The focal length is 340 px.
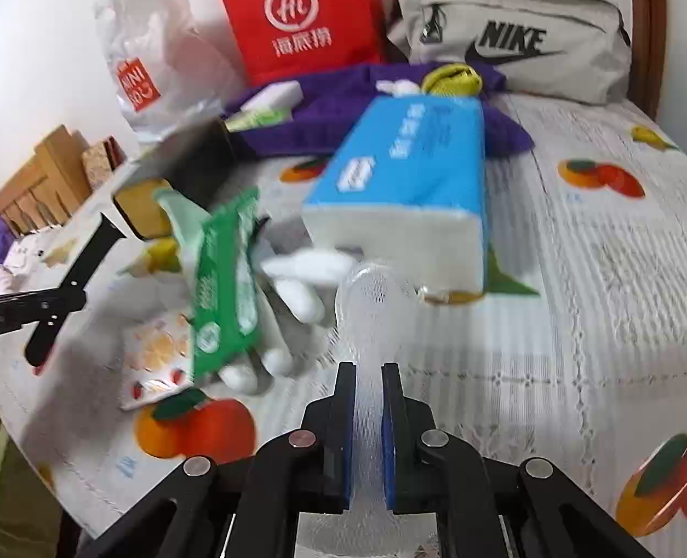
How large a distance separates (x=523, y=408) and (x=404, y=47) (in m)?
0.505

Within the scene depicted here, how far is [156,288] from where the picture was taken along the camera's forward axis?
0.775 feet

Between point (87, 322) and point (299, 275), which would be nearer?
point (299, 275)

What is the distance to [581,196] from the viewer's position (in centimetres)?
20.3

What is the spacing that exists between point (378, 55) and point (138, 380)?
1.672 feet

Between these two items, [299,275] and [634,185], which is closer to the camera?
[299,275]

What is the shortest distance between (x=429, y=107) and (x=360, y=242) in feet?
0.392

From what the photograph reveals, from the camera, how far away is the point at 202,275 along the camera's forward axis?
0.202 m

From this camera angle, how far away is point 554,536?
0.037 m

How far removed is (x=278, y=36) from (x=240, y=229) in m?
0.419

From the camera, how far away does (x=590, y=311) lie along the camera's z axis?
0.470ft

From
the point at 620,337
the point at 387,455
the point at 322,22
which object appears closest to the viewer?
the point at 387,455

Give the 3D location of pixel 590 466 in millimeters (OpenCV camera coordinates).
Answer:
(100, 77, 94)

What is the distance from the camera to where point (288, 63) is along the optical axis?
0.461 meters

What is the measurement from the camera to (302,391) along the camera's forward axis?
0.156 meters

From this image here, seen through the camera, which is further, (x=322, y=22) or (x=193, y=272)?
(x=322, y=22)

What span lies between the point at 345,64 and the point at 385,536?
0.549m

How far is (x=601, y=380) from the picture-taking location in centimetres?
11.8

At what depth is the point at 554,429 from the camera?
112mm

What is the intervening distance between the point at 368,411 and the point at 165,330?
0.160 metres

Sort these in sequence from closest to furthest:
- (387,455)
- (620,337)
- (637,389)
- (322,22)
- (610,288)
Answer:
1. (387,455)
2. (637,389)
3. (620,337)
4. (610,288)
5. (322,22)

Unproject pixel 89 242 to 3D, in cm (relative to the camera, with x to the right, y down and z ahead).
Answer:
(-20.2, -3.0, 21.0)

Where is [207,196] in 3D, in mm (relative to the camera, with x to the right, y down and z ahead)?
(-130, -78, 296)
